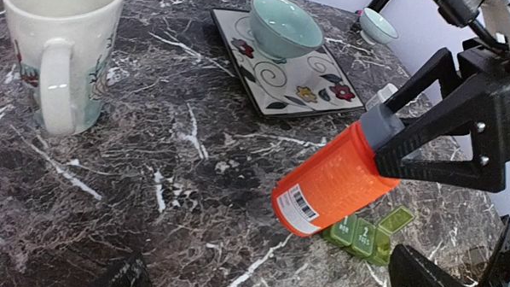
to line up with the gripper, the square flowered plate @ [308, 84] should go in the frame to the left.
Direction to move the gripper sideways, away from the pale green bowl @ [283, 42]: left.
